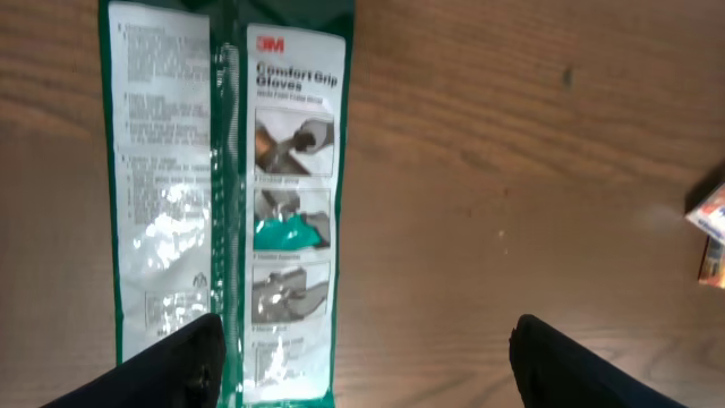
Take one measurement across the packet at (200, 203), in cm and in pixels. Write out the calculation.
True span: about 13.1 cm
Edges: (111, 203), (339, 203)
Span in pixels = 339 - 111 = 228 px
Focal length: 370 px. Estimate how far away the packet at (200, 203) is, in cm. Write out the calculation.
Distance = focal length * true span / span in pixels = 370 * 13.1 / 228 = 21.3 cm
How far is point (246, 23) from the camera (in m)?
0.209
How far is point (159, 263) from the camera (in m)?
0.215
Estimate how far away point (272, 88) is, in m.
0.216
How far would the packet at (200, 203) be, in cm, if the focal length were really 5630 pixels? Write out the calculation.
Distance = focal length * true span / span in pixels = 5630 * 13.1 / 228 = 323.5 cm
